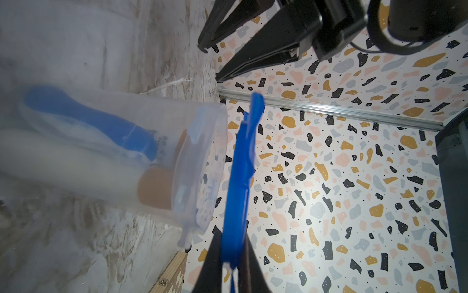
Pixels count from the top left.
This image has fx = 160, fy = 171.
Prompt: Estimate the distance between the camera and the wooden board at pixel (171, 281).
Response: roughly 39.3 cm

